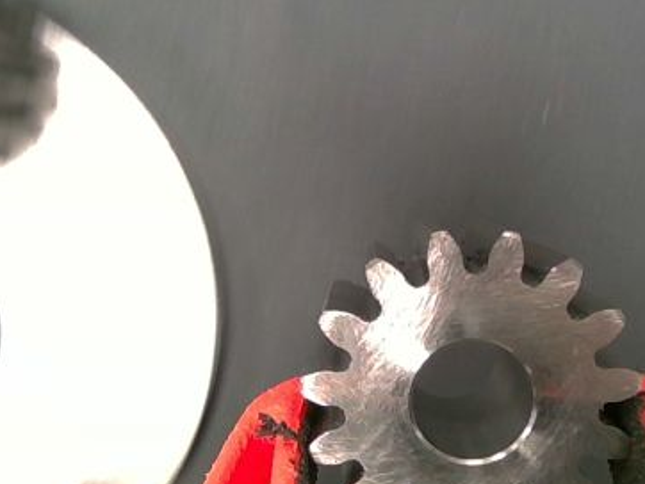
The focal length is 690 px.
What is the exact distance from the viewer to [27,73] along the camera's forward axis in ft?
0.455

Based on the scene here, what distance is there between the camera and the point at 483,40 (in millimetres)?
142

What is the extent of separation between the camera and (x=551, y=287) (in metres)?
0.080

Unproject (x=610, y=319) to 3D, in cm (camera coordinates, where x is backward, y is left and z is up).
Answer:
(-8.0, -3.5, -0.9)

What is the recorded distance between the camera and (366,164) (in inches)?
5.81

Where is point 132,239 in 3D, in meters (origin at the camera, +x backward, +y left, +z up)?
(-0.145, 0.038, 0.001)

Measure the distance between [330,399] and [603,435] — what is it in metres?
0.034

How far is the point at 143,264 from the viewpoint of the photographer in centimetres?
14.6

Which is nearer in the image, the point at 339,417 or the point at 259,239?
the point at 339,417

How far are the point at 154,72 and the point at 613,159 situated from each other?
0.101m

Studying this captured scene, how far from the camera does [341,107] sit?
0.146 m

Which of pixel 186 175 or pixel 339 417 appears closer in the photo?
pixel 339 417

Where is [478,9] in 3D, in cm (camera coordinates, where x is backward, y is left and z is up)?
(-14.1, -3.3, 5.0)

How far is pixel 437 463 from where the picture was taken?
8.3 cm

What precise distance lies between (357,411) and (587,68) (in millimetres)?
99

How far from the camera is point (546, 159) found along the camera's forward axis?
0.146 meters

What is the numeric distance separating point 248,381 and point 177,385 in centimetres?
1.5

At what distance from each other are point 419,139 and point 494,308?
0.073 m

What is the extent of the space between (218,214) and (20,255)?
0.131ft

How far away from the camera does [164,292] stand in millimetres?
147
